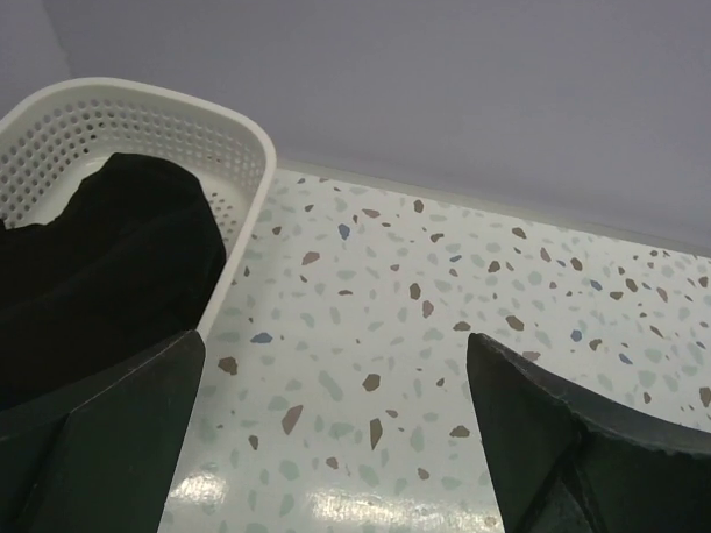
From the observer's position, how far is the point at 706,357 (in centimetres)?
50.2

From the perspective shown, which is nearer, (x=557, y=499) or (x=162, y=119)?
(x=557, y=499)

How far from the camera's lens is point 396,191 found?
0.56 meters

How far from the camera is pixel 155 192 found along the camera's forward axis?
41.5cm

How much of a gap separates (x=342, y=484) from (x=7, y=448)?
1.122 feet

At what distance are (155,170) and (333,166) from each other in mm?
213

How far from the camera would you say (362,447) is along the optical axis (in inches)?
15.22

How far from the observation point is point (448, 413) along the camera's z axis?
16.38 inches

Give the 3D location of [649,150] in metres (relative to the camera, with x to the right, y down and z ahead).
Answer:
(0.327, -0.129, 0.496)

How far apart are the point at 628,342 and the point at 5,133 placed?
64.7 centimetres

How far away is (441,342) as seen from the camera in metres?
0.45

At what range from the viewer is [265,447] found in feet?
1.23

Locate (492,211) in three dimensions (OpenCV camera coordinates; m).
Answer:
(0.172, -0.069, 0.566)

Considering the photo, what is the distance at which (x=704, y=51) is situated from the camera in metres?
0.40

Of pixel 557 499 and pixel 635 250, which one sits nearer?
pixel 557 499

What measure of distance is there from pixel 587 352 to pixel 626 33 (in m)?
0.31

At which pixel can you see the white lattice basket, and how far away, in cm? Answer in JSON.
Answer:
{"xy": [229, 119], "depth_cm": 45.1}

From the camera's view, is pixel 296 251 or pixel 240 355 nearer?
pixel 240 355
